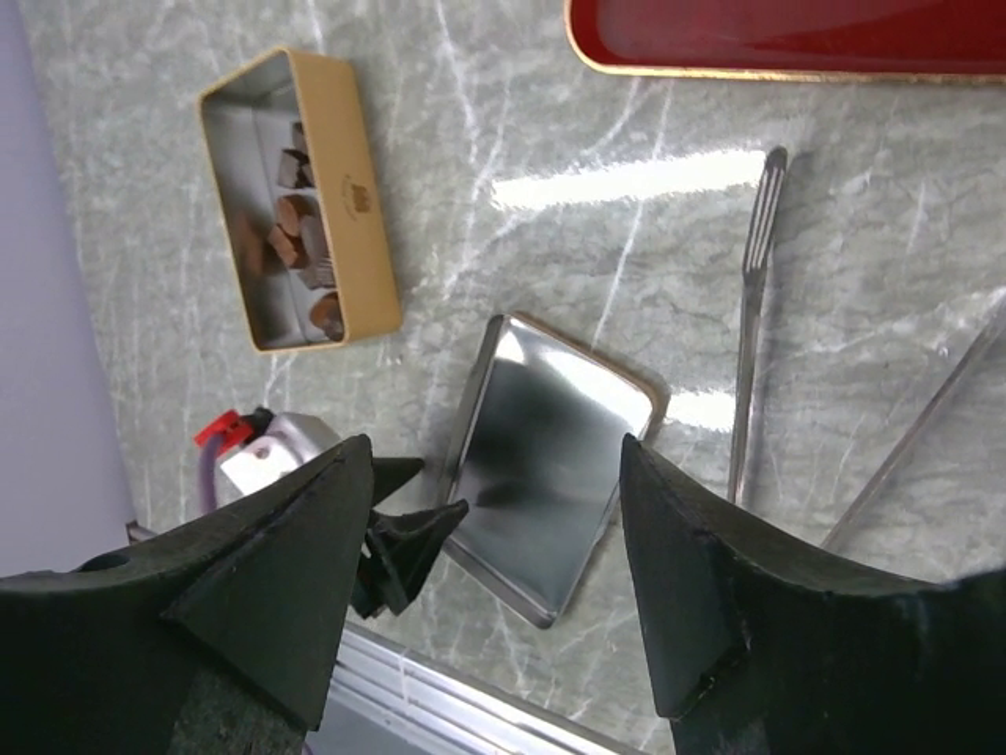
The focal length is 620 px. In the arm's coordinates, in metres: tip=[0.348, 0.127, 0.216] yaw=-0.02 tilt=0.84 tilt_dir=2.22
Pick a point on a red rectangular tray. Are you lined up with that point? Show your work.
Red rectangular tray: pixel (805, 40)
Going straight down, the gripper lands at: (740, 325)
Offset right in the image ~ 0.018 m
Offset up in the image ~ 0.127 m
Image right, in the arm's axes = (cos(yaw), sin(yaw)) = (cos(-0.02), sin(-0.02)) = (1.000, -0.020)
Image up, in the arm's axes = (-sin(yaw), cos(yaw)) = (0.020, 1.000)
Move = offset right * image right + offset up * image up = 0.018 * (1.000, -0.020) + 0.127 * (0.020, 1.000) = (0.021, 0.127) m
Target = tip + move = (0.348, 0.127) + (0.021, 0.127) = (0.369, 0.254) m
Length of the move = sqrt(0.021**2 + 0.127**2) = 0.129 m
Lined up (within 0.02 m)? 0.129 >= 0.02, so no
